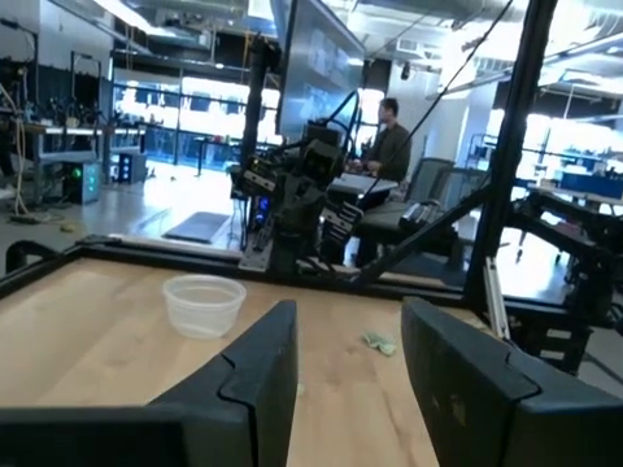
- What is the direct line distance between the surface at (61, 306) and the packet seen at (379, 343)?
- 43.0 cm
